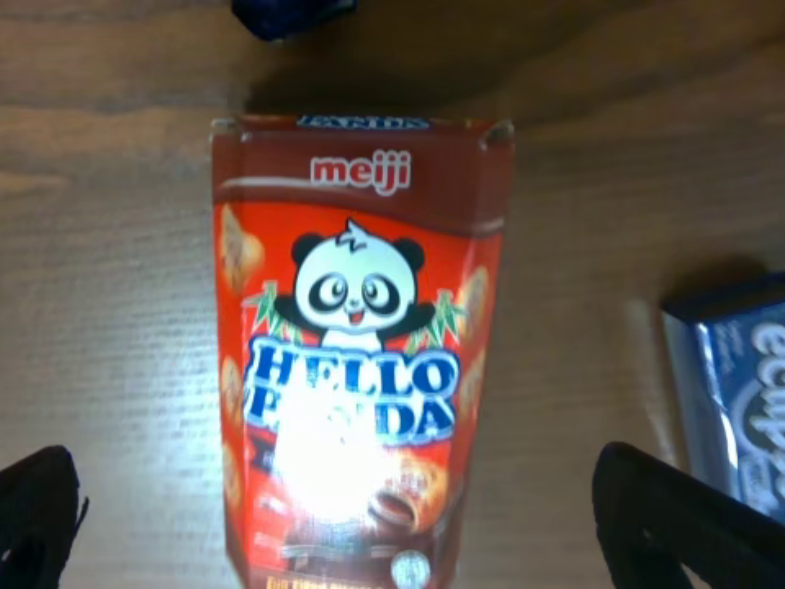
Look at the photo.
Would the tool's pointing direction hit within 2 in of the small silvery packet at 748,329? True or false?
False.
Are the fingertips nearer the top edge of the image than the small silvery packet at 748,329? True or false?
False.
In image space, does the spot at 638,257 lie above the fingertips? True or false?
True.
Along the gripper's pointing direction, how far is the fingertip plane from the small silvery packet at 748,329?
0.063 m.
